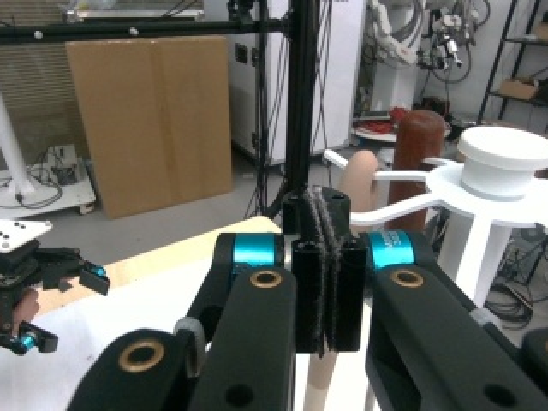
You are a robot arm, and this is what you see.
Prompt: depth of the spot at <379, 67>
Response: Roughly 3.03 m

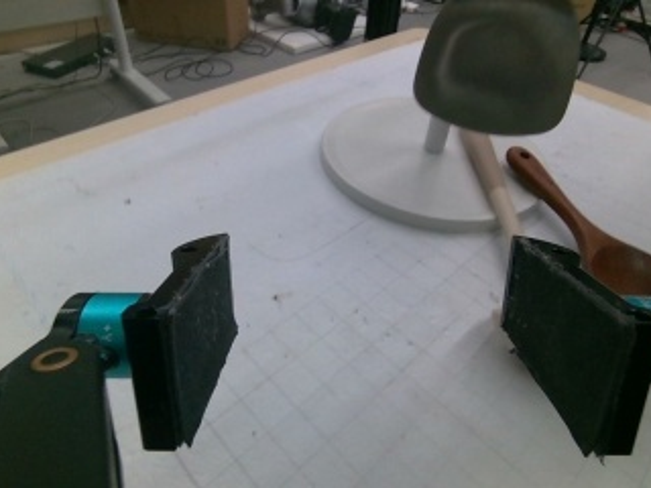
Prompt: depth of the spot at <391, 460>
Response: Roughly 0.22 m

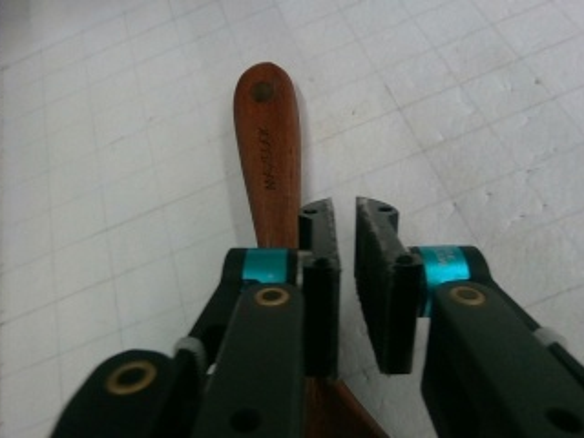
Prompt: depth of the spot at <541, 216>
Response: Roughly 0.12 m

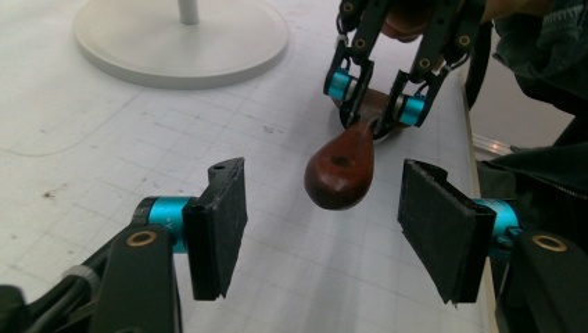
Prompt: depth of the spot at <466, 289>
Response: Roughly 0.07 m

